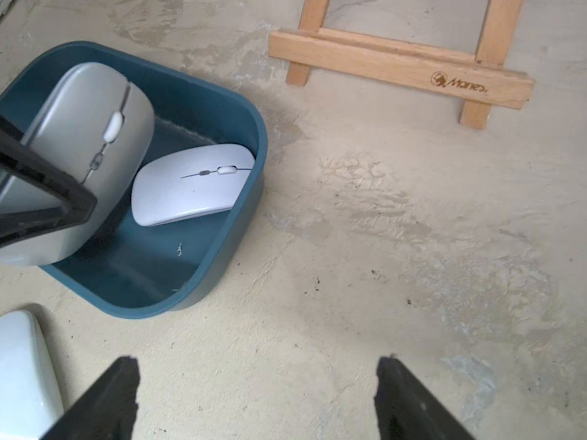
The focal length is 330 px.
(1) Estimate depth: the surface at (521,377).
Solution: Roughly 23.3 centimetres.
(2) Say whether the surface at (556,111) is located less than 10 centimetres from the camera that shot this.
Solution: No.
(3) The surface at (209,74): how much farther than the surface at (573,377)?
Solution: Roughly 10.1 centimetres.
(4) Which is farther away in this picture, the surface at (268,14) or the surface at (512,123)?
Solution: The surface at (268,14).
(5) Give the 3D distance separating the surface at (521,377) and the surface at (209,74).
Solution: Roughly 34.6 centimetres.
